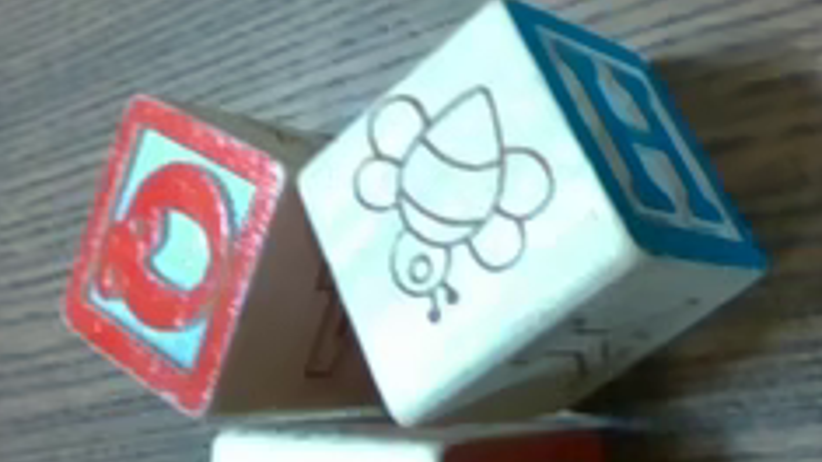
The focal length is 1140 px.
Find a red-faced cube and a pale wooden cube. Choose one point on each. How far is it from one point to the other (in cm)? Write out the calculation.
Red-faced cube: pixel (201, 302), depth ≈ 12.2 cm
Pale wooden cube: pixel (529, 222), depth ≈ 10.0 cm
Gap across the image ≈ 3.7 cm
Depth gap = 12.2 − 10.0 = 2.2 cm
Total distance = √(gap across the image² + depth gap²) = √(3.7² + 2.2²) = 4.3 cm
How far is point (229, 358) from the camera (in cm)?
12.1
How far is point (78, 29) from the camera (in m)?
0.196
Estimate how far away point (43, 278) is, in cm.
19.0
